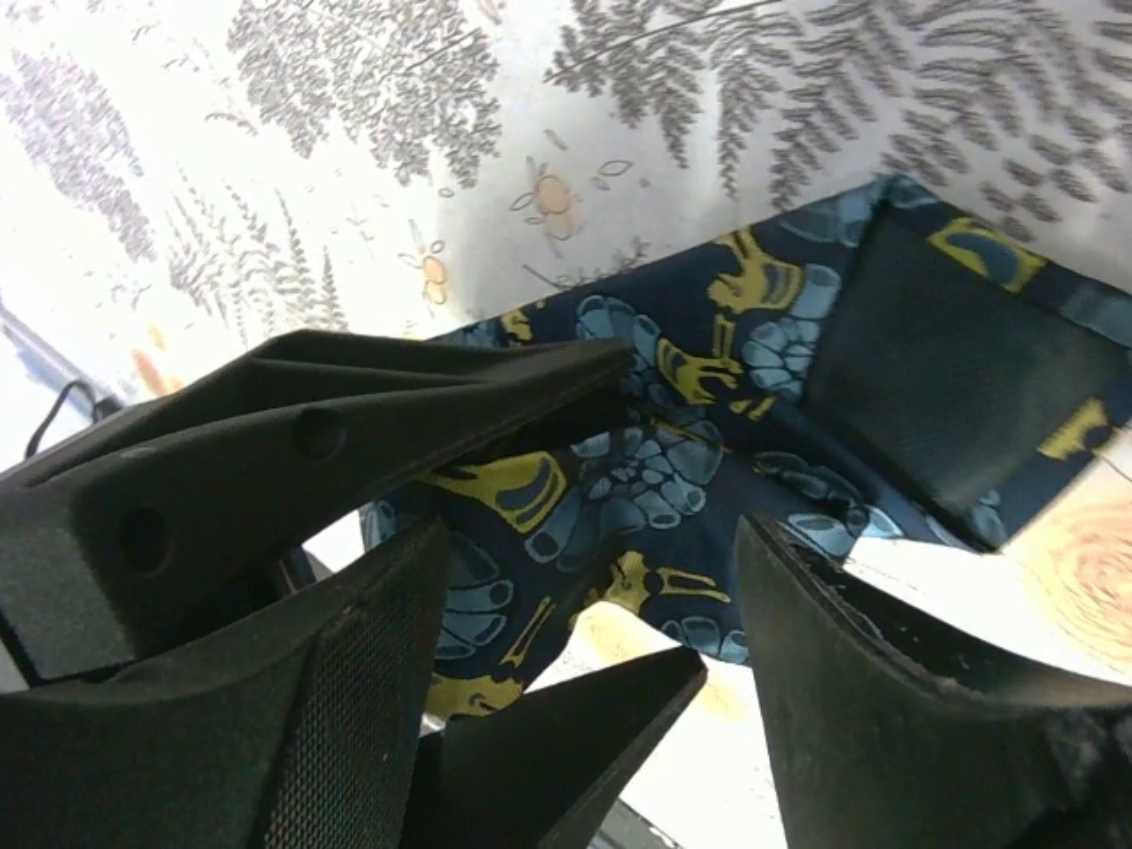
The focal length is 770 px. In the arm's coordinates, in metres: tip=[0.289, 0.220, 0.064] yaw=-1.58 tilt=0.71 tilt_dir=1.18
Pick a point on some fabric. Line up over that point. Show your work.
Fabric: pixel (593, 520)
Spot straight below the gripper: (730, 410)
Offset right in the image ≈ -0.017 m
Offset up in the image ≈ -0.023 m
Image right, in the arm's axes = (cos(yaw), sin(yaw)) = (cos(-1.58), sin(-1.58)) = (-0.009, -1.000)
Image up, in the arm's axes = (-sin(yaw), cos(yaw)) = (1.000, -0.009)
Move = offset right × image right + offset up × image up = -0.017 × (-0.009, -1.000) + (-0.023) × (1.000, -0.009) = (-0.023, 0.017) m
Goal = tip + move = (0.289, 0.220) + (-0.023, 0.017) = (0.266, 0.237) m
Distance to move = √((-0.023)² + 0.017²) = 0.029 m
Already lined up (within 0.02 m)? 0.029 ≥ 0.02, so no
